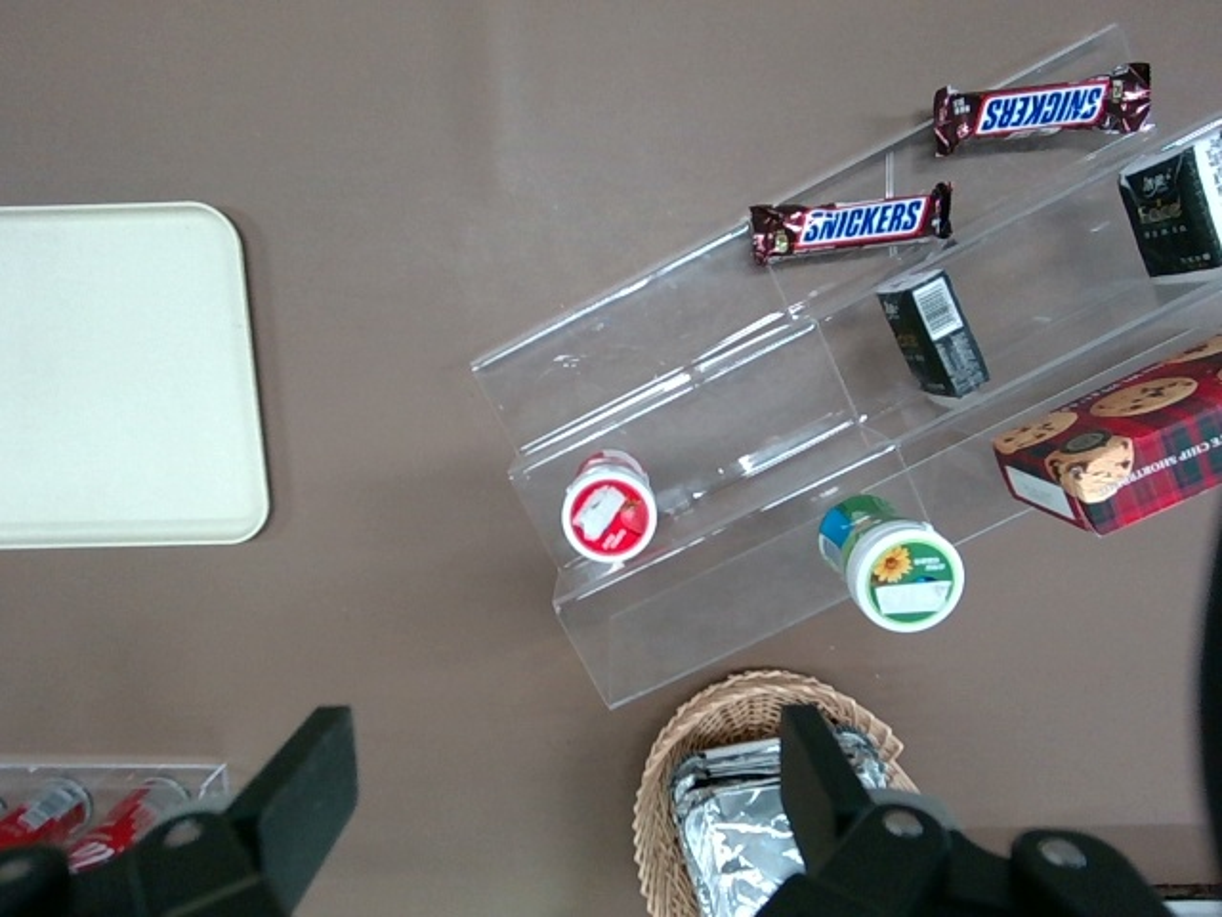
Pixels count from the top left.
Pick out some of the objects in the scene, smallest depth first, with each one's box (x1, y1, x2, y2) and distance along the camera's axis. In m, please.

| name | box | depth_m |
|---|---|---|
| white jar with green label | [819, 495, 964, 632] | 0.352 |
| white jar with red lid | [561, 449, 659, 564] | 0.408 |
| small black box | [876, 271, 989, 397] | 0.428 |
| Snickers candy bar | [750, 183, 951, 266] | 0.506 |
| clear plastic bin | [474, 122, 1222, 707] | 0.561 |
| wicker basket | [634, 671, 916, 917] | 0.587 |

